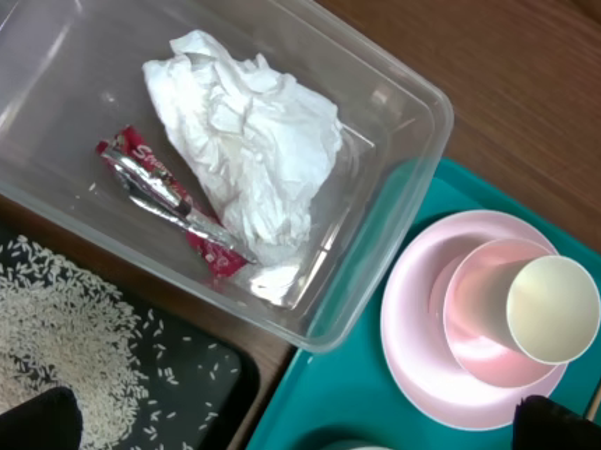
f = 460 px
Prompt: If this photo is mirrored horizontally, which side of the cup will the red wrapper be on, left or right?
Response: right

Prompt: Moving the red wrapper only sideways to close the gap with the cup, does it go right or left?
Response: right

